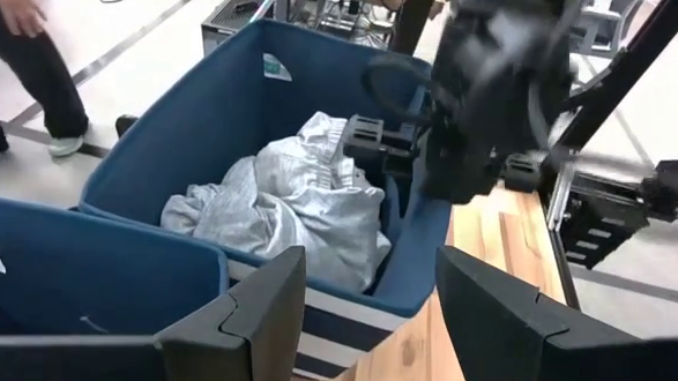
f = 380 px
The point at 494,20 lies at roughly 239 mm from the camera.
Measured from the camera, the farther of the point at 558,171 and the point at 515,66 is the point at 558,171.
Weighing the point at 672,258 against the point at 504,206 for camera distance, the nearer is the point at 504,206.
